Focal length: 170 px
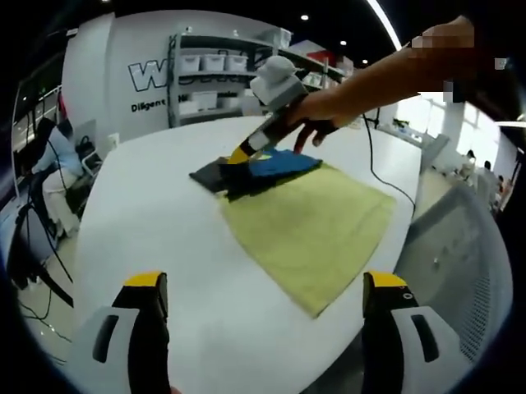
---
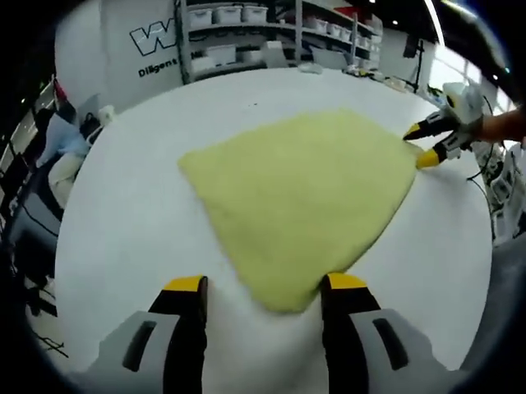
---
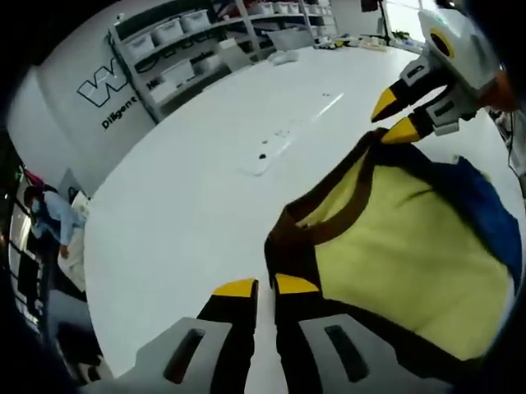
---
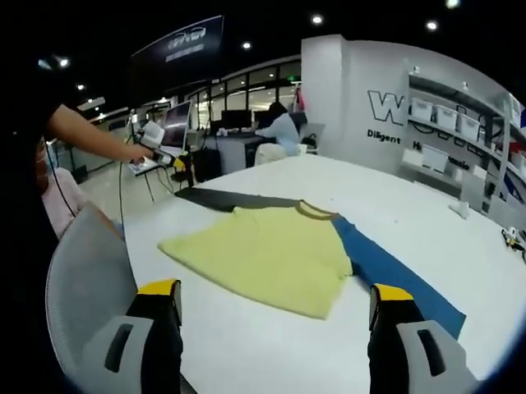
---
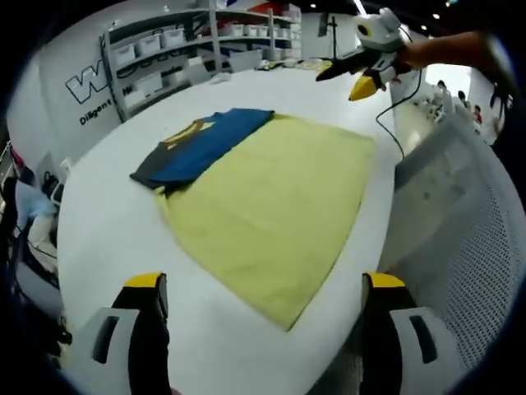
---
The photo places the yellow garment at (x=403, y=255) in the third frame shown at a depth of 12 cm.
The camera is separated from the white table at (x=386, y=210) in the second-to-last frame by 50 cm.
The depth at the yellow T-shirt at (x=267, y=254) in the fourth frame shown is 34 cm.
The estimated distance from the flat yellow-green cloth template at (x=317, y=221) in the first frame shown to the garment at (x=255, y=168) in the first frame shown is 22 cm.
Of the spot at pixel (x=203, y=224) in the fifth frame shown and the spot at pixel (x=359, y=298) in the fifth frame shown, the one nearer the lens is the spot at pixel (x=359, y=298) in the fifth frame shown.
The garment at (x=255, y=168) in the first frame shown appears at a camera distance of 43 cm.
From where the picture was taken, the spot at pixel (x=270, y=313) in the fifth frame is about 13 cm away.
